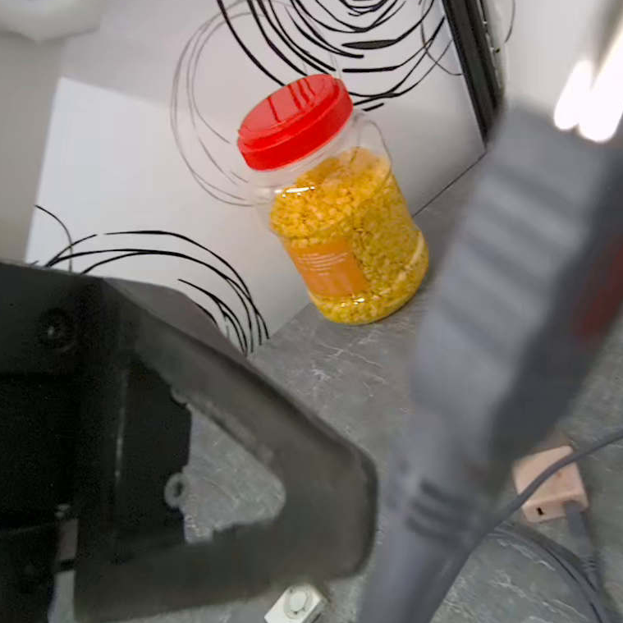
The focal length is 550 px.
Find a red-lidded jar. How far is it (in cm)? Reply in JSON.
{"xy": [315, 155], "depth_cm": 47.0}
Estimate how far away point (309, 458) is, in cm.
8.3
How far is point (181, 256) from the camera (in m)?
0.620
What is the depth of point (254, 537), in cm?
8.8
